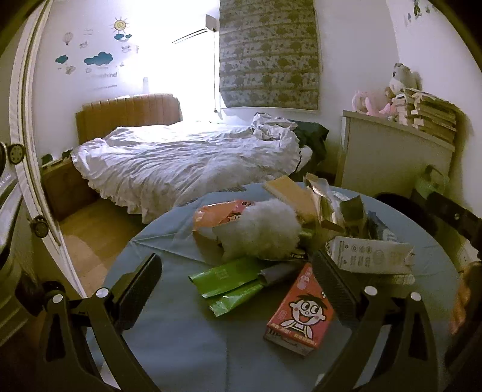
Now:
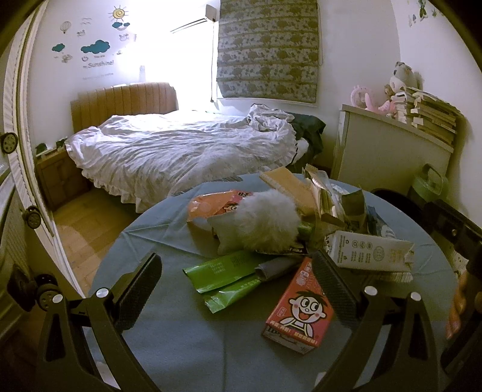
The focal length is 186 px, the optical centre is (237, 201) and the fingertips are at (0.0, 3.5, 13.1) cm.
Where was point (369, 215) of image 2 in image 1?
[369, 219]
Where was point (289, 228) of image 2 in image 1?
[290, 235]
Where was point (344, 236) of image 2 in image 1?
[343, 241]
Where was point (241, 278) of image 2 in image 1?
[245, 283]
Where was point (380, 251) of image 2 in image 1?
[380, 254]
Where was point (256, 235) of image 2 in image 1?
[258, 243]
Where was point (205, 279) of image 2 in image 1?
[209, 285]
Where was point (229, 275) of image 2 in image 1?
[232, 281]
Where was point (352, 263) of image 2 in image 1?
[351, 267]
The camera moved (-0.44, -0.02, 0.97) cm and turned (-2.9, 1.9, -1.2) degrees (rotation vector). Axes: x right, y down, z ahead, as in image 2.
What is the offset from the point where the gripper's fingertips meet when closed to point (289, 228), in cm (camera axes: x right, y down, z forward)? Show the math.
In image 1: (290, 235)
Lens distortion: small
With the camera's turn undone = (290, 235) rotated by (2.9, -1.9, 1.2) degrees = (282, 226)
Parallax in x = 282 − 289 = -7 px, too small to triangulate
Depth ≈ 18.2 cm
Right of the camera ≈ 5.3 cm
Down from the camera ≈ 2.8 cm
From the fingertips = (right, down, depth) − fingertips = (5.3, 2.8, 18.2) − (0.0, 3.5, 13.1) = (5.3, -0.7, 5.1) cm
Would the fingertips close on that exact spot? no
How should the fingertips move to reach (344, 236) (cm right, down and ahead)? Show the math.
In image 1: (343, 241)
Lens distortion: large, but it has little effect on this depth
With the camera's turn undone = (343, 241) rotated by (2.9, -1.9, 1.2) degrees = (333, 233)
Parallax in x = 333 − 344 = -11 px
Pixels from centre = 333 − 237 = 96 px
Depth = (focal length × move right − pixels from centre × move ahead) ÷ parallax = (186 × (-0.44) − 96 × 0.97) ÷ (-11) = (-81.84 − 93.12) ÷ (-11) = -174.96 ÷ (-11) = 15.9 cm
Right of the camera ≈ 10.5 cm
Down from the camera ≈ 3.5 cm
From the fingertips = (right, down, depth) − fingertips = (10.5, 3.5, 15.9) − (0.0, 3.5, 13.1) = (10.5, 0.0, 2.8) cm
Would the fingertips close on that exact spot? no
